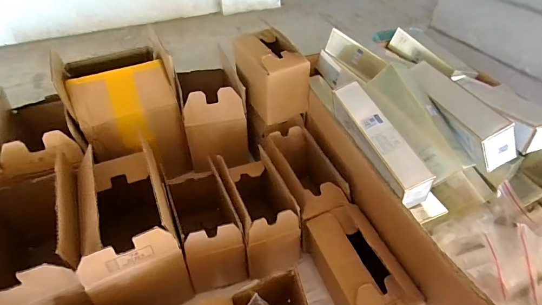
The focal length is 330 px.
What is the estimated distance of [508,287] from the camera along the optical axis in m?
0.436

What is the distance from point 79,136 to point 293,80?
1.307 feet

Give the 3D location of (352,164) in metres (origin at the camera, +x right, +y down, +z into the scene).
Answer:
(0.135, 0.019, 0.550)

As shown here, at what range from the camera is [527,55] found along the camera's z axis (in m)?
0.751

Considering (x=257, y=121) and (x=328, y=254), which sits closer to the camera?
(x=328, y=254)

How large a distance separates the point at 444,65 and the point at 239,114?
423mm

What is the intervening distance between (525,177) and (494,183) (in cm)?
12.6

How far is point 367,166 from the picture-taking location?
0.513m

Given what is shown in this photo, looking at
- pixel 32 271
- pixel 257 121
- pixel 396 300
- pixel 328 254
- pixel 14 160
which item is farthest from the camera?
pixel 257 121

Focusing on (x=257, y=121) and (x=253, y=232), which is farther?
(x=257, y=121)

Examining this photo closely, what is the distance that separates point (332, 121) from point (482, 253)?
308mm

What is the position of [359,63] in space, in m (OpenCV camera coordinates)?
(0.173, -0.174, 0.651)

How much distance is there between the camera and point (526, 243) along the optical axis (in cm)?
44.6

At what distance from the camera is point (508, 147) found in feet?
1.533

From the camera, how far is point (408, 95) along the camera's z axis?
0.508 metres

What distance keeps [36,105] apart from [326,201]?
0.649 m

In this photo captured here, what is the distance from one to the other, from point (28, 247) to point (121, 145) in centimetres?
24.6

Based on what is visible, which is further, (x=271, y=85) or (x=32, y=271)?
(x=271, y=85)

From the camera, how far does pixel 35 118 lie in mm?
722

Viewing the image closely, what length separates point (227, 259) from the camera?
0.532 m

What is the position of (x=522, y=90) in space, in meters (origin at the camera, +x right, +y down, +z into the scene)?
(0.568, -0.141, 0.756)

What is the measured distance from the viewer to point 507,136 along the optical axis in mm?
458

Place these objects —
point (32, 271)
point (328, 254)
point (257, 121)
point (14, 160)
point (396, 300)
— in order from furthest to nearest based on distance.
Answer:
point (257, 121)
point (14, 160)
point (328, 254)
point (396, 300)
point (32, 271)
